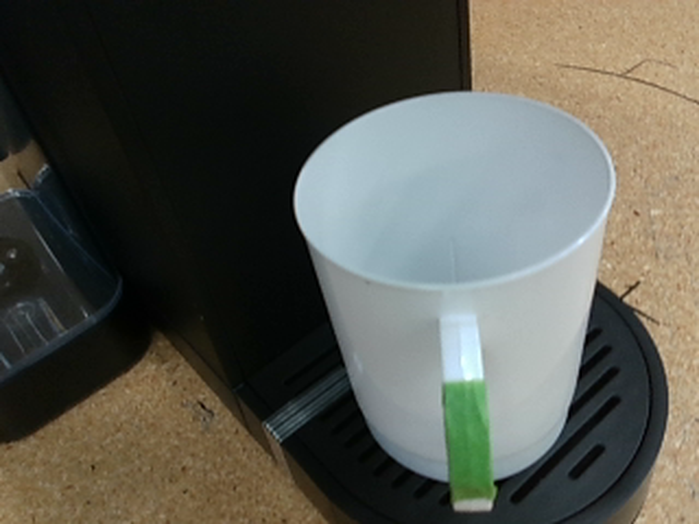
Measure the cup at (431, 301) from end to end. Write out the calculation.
Actual size: about 10.4 cm
Edges: (400, 460), (474, 92)
Size in the image = sqrt((474 - 400)^2 + (460 - 92)^2) = 375 px
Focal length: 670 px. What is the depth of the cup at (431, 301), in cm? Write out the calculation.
Distance = focal length * actual size / size in the image = 670 * 10.4 / 375 = 18.6 cm
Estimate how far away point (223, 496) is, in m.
0.23
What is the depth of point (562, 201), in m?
0.17
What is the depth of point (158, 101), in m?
0.16
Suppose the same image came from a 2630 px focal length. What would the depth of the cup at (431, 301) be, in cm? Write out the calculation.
Distance = focal length * actual size / size in the image = 2630 * 10.4 / 375 = 72.9 cm
